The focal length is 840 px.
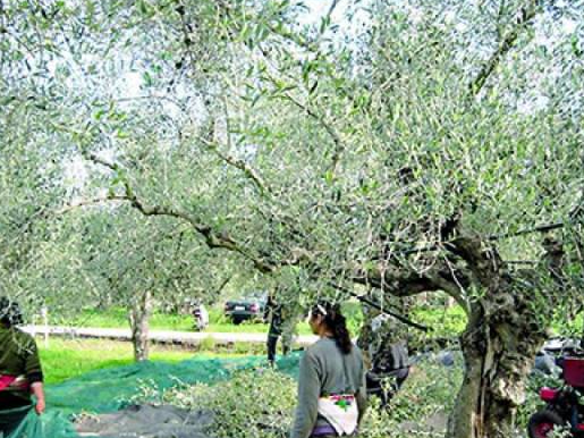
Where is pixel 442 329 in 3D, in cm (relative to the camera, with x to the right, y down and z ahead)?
(152, 111, 843)

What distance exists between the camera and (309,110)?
16.7 ft

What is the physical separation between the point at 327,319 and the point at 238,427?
5.27 meters

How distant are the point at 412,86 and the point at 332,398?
7.22ft

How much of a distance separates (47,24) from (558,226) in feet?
10.6

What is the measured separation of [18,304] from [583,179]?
4.29 meters

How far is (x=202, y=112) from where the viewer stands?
6902 millimetres

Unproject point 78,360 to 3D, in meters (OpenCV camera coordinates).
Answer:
(-5.41, 3.58, 21.06)

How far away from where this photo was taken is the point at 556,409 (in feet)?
35.5

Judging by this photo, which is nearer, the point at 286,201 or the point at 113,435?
the point at 286,201

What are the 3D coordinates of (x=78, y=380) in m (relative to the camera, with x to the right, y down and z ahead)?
(-3.77, 2.86, 14.66)

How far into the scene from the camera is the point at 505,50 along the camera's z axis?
5924 mm

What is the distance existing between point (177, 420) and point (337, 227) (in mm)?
6802

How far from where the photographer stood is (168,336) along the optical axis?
26.8 m

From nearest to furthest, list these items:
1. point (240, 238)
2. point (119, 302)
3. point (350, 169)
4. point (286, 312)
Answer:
1. point (350, 169)
2. point (240, 238)
3. point (286, 312)
4. point (119, 302)

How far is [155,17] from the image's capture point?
13.0 ft

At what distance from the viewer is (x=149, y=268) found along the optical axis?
10671 millimetres

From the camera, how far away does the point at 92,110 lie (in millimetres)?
6206

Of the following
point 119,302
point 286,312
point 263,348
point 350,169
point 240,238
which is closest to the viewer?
point 350,169

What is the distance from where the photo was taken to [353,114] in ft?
17.7

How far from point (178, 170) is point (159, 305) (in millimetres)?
7886

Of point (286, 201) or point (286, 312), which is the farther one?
point (286, 312)

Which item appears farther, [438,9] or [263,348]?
[263,348]
